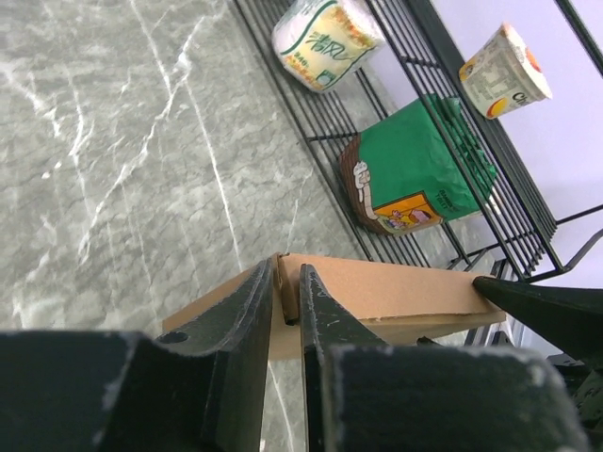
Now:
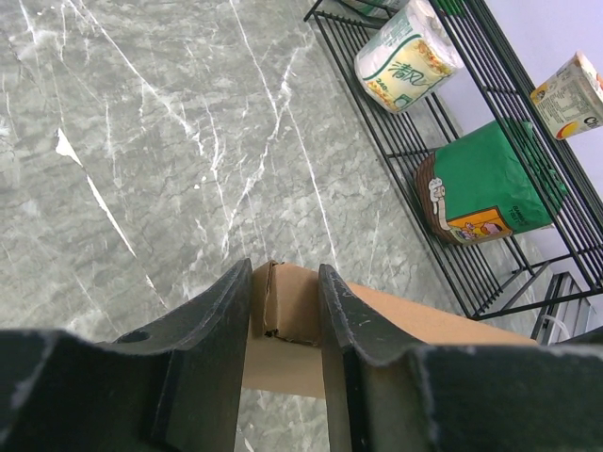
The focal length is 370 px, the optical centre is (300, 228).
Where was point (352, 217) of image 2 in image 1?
[264, 208]
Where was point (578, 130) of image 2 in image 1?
[508, 107]
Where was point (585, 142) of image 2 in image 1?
[521, 124]
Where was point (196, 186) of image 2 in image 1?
[45, 175]
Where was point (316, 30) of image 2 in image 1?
[228, 0]
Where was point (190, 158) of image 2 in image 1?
[39, 140]
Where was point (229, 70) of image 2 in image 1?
[106, 36]
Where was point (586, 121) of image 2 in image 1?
[514, 97]
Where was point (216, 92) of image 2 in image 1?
[84, 62]
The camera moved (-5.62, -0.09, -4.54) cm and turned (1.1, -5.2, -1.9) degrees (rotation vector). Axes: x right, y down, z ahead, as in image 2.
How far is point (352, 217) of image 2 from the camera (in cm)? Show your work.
Same point in image 1: (264, 208)
Lens distortion: small
With the camera's turn undone = (264, 208) rotated by (-1.1, 5.2, 1.9) degrees = (298, 215)
Shift in x = 298 - 352 = -54 px
Pixels from centre = 298 - 300 = -2 px
Depth = (focal length * move right - pixels from centre * move ahead) / shift = (370 * (-5.62) - (-2) * (-4.54)) / (-54) = (-2079.4 - 9.08) / (-54) = -2088.48 / (-54) = 38.7 cm
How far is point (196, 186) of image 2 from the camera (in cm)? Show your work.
Same point in image 1: (45, 175)
Lens distortion: small
With the camera's turn undone = (45, 175) rotated by (-1.1, 5.2, 1.9) degrees = (94, 178)
Shift in x = 94 - 196 = -102 px
Pixels from centre = 94 - 300 = -206 px
Depth = (focal length * move right - pixels from centre * move ahead) / shift = (370 * (-5.62) - (-206) * (-4.54)) / (-102) = (-2079.4 - 935.24) / (-102) = -3014.64 / (-102) = 29.6 cm
